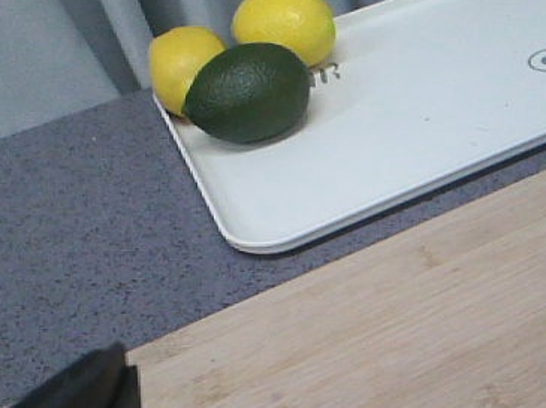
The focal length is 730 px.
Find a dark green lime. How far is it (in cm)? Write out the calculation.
Position in the image: (246, 97)
Endpoints: (187, 93), (308, 93)
Apparent size = 308 - 187 = 121 px
Real size ~ 7.9 cm
Depth = focal length * real size / apparent size = 730 * 7.9 / 121 = 47.7 cm
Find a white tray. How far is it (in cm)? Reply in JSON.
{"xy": [474, 68], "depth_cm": 54.2}
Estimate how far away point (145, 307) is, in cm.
39.9
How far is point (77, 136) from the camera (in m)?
0.56
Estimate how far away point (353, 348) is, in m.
0.33
